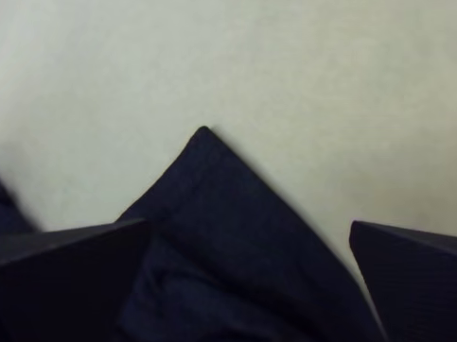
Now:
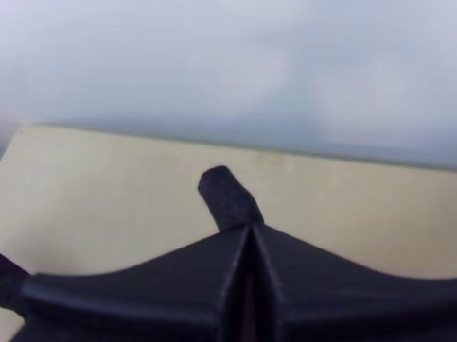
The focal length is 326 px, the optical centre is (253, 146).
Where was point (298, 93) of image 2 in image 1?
out of view
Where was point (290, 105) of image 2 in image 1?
out of view
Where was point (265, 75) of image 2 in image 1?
out of view
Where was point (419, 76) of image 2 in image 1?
out of view
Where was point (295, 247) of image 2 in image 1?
on the gripper
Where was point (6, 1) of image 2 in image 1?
out of view
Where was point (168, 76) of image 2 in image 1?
out of view
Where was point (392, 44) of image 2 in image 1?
out of view
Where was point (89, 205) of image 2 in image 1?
out of view
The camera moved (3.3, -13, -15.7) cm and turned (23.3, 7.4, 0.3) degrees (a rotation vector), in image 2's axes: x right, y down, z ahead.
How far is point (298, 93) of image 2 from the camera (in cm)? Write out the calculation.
Same point in image 1: out of view, so can't triangulate
Depth by eye ≈ 40.3 cm
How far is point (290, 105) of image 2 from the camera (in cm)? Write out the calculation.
Same point in image 1: out of view, so can't triangulate
Depth by eye ≈ 42.3 cm
